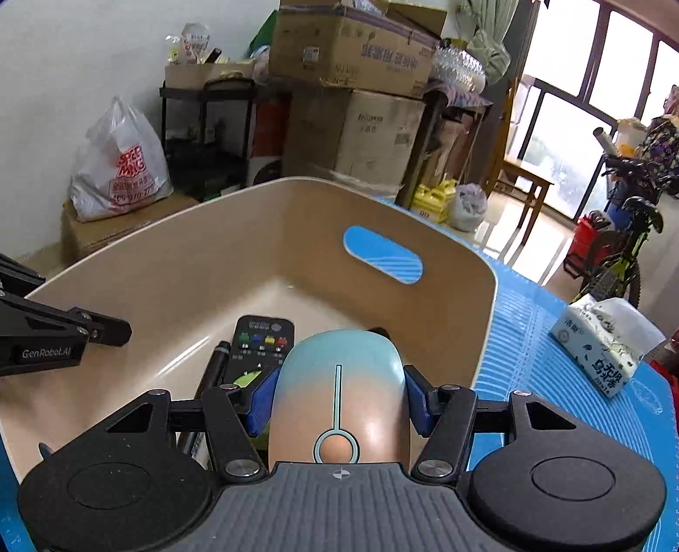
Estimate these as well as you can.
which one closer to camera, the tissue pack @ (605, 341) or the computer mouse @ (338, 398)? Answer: computer mouse
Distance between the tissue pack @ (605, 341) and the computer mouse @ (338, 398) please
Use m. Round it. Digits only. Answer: 0.39
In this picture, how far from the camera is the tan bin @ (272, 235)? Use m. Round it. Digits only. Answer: 0.31
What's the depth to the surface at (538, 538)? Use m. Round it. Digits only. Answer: 0.03
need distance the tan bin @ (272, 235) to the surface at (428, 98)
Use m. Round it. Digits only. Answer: 1.03
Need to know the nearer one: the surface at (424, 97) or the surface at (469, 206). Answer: surface at (424, 97)
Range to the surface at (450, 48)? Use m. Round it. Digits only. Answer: 0.94
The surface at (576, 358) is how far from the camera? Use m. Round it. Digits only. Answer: 0.34
